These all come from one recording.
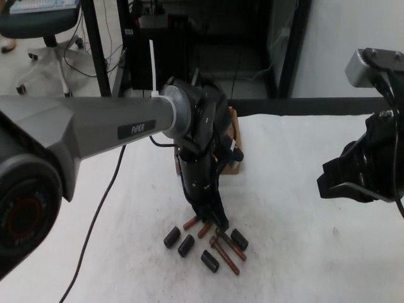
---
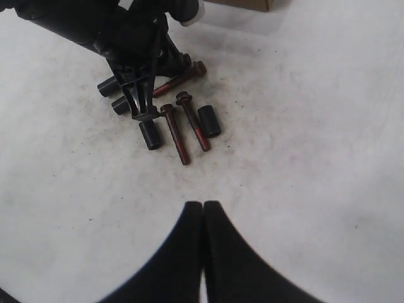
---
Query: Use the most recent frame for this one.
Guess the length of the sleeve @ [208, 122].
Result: ~3.7 centimeters
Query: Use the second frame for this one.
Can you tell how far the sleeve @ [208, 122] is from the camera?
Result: ~34.4 centimeters
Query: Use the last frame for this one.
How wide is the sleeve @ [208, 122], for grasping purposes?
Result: ~1.8 centimeters
